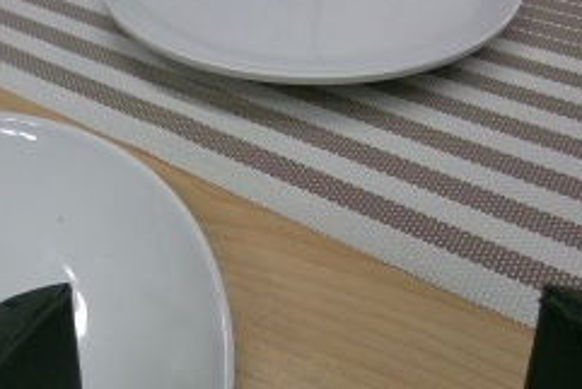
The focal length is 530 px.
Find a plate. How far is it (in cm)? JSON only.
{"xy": [266, 32], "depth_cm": 24.3}
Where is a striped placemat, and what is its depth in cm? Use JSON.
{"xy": [559, 160], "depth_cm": 19.3}
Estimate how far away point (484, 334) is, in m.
0.151
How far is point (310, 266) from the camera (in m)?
0.167
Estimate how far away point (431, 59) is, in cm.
20.2
